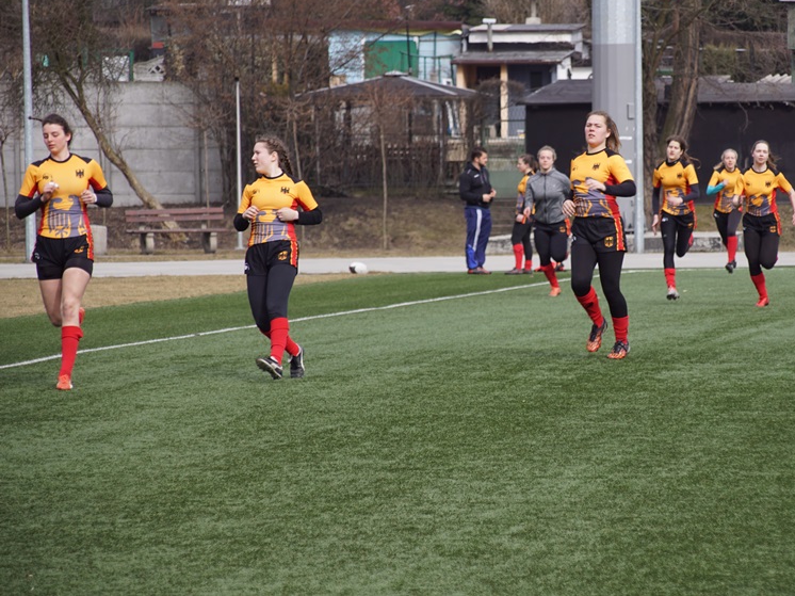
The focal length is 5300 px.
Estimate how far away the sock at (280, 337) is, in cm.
3460.0
